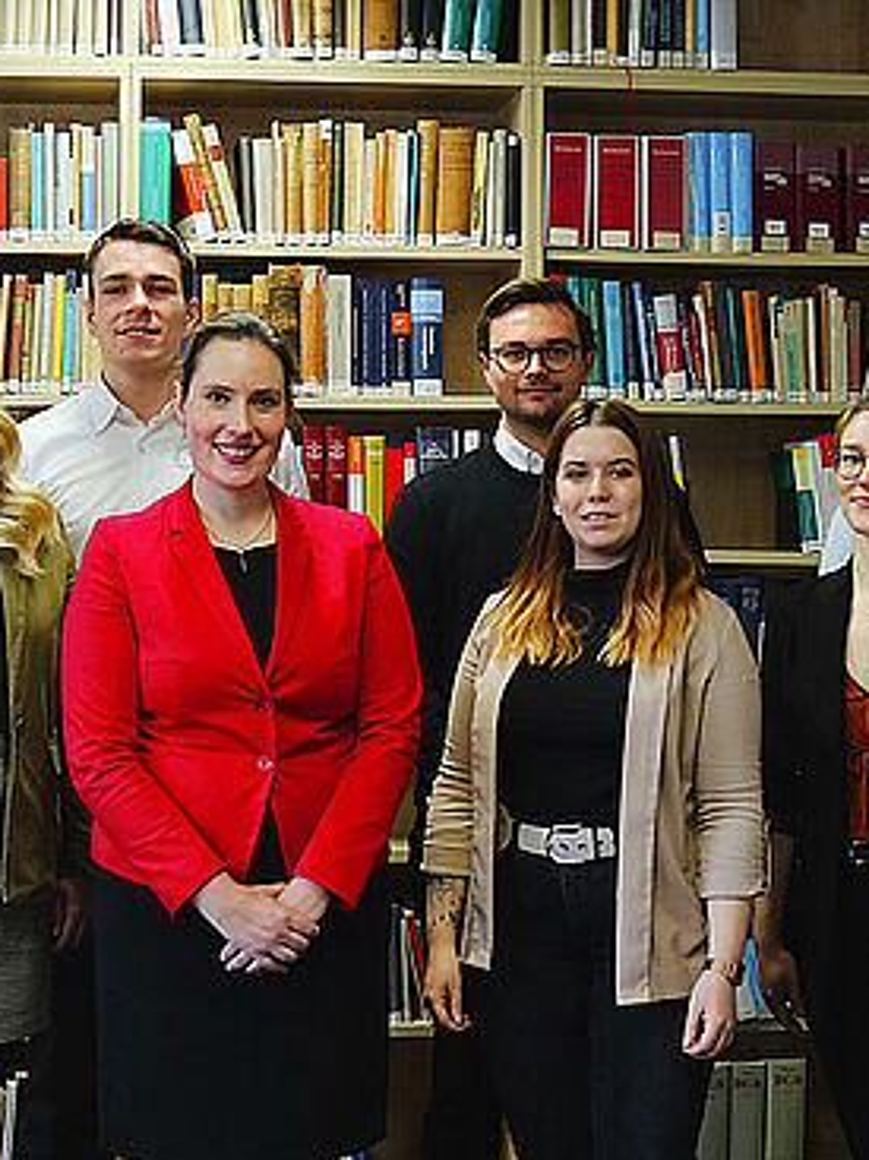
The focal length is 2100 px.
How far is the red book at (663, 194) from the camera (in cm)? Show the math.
Endpoints: (666, 137), (665, 250)
Real size ≈ 24.5 cm
Size in the image = √((666 - 665)² + (250 - 137)²) = 113 px
Depth = focal length × real size / size in the image = 2100 × 24.5 / 113 = 455.3 cm
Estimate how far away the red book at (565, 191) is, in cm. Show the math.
Endpoints: (567, 133), (566, 248)
Real size ≈ 24.6 cm
Size in the image = √((567 - 566)² + (248 - 133)²) = 115 px
Depth = focal length × real size / size in the image = 2100 × 24.6 / 115 = 449.2 cm
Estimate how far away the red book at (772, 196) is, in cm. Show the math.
Endpoints: (775, 142), (774, 251)
Real size ≈ 23.9 cm
Size in the image = √((775 - 774)² + (251 - 142)²) = 109 px
Depth = focal length × real size / size in the image = 2100 × 23.9 / 109 = 460.5 cm
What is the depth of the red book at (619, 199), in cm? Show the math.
Endpoints: (616, 136), (616, 248)
Real size ≈ 24.2 cm
Size in the image = 248 - 136 = 112 px
Depth = focal length × real size / size in the image = 2100 × 24.2 / 112 = 453.8 cm
